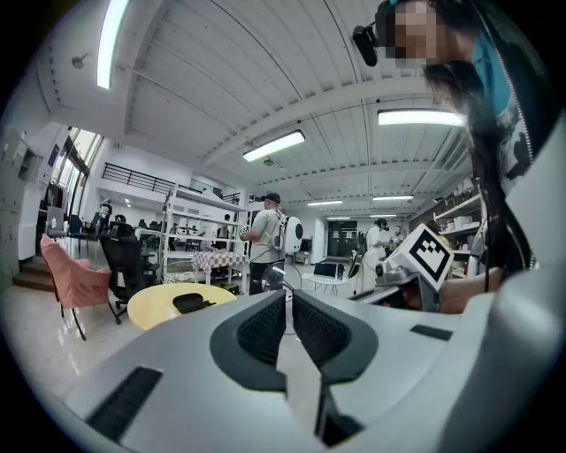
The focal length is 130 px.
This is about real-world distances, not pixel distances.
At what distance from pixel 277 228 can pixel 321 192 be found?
344.3 cm

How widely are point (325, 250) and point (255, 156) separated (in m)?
5.456

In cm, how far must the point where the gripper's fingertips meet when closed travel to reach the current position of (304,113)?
203.0

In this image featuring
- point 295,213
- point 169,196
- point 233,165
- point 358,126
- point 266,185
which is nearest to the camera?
point 358,126

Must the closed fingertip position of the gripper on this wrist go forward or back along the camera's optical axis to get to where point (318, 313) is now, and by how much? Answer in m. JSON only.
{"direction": "back", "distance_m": 0.037}

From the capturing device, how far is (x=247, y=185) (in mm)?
3991

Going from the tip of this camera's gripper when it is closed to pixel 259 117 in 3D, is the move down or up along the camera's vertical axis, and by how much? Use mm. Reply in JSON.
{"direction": "up", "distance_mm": 1702}

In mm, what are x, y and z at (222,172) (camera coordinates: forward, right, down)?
(3284, -1686, -1444)

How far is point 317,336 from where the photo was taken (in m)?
0.072

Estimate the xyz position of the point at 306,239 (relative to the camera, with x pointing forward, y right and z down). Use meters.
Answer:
(5.894, 0.975, 0.631)

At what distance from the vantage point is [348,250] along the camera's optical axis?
5.800m

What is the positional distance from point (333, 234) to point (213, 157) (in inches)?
219.88

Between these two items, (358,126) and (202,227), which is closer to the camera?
(358,126)

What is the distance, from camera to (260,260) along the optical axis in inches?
57.07

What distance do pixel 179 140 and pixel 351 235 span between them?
676.9cm

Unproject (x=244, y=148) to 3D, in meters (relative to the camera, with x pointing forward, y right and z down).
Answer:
(2.425, -0.813, -1.565)

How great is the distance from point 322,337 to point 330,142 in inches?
106.96

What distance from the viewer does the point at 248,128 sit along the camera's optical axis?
1.879 meters

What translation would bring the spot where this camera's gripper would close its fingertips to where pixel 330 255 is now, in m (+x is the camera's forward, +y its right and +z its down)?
(6.051, 2.193, 1.396)

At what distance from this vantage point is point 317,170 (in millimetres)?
3160

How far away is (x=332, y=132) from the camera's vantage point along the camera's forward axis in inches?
73.82

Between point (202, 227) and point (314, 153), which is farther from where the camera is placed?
point (202, 227)

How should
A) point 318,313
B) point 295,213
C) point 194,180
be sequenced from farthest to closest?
point 194,180 > point 295,213 > point 318,313

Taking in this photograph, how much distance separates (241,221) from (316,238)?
3349mm

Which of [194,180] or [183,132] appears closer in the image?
[183,132]

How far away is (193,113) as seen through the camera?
146.5 cm

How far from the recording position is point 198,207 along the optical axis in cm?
702.1
